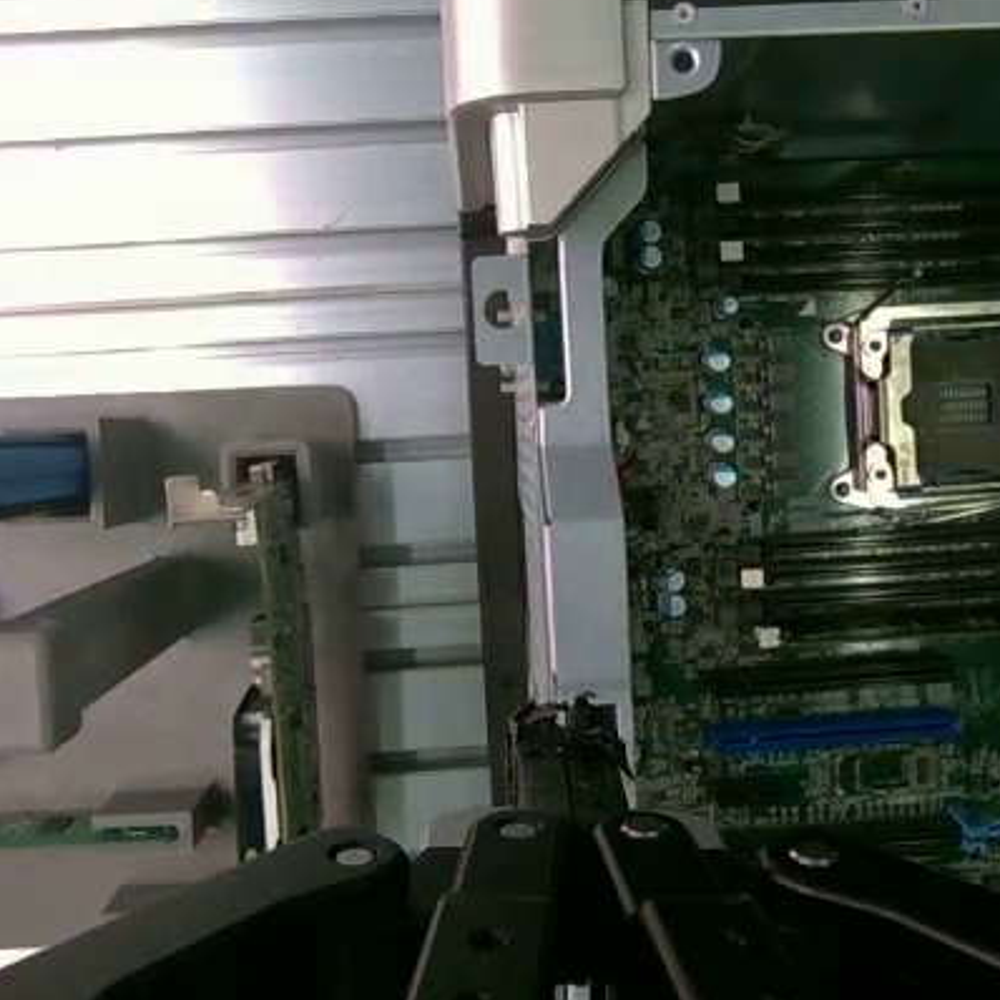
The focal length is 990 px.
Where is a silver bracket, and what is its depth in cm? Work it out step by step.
Location: (503, 327)
Edge pixels: (498, 258), (504, 366)
Span in pixels = √((504 − 498)² + (366 − 258)²) = 108 px
True span ≈ 2.4 cm
Distance from the camera = focal length × true span / span in pixels = 990 × 2.4 / 108 = 22.0 cm
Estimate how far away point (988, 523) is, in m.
0.361
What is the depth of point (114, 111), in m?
0.366
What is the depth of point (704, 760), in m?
0.362
